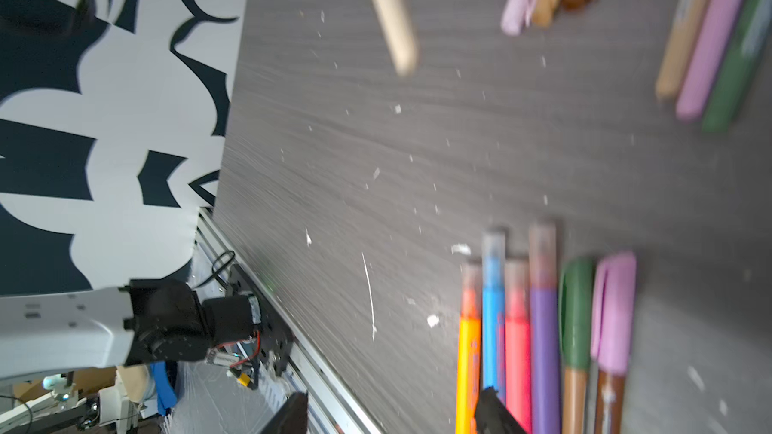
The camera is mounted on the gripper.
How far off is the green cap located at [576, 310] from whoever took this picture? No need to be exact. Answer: Around 0.16 m
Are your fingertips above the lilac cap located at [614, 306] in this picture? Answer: No
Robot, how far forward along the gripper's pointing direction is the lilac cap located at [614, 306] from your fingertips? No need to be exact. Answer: Around 0.06 m
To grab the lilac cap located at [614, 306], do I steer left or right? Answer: Right
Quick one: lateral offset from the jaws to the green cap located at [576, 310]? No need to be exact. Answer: Right by 0.11 m
